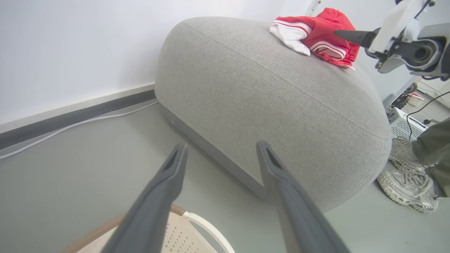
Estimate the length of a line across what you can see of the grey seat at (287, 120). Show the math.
Actual size ≈ 51.3 cm
Edge pixels: (158, 60), (384, 166)
Size in pixels = √((384 - 158)² + (166 - 60)²) = 250 px
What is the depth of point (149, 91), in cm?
64.8
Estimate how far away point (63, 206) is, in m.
0.329
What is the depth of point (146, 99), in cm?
64.6
